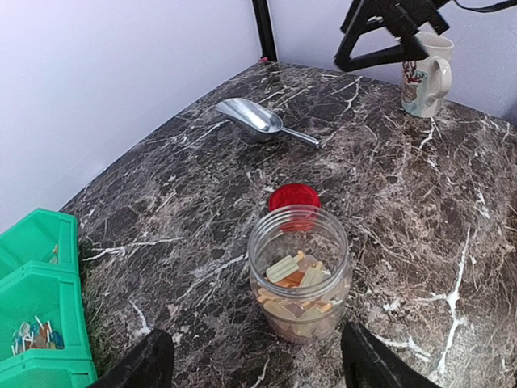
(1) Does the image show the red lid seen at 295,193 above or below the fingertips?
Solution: above
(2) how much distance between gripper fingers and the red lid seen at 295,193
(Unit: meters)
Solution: 0.269 m
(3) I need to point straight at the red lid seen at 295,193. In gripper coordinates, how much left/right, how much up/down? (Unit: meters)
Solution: 0.051 m to the right / 0.053 m down
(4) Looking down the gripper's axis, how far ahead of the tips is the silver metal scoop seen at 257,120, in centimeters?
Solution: 37.0 cm
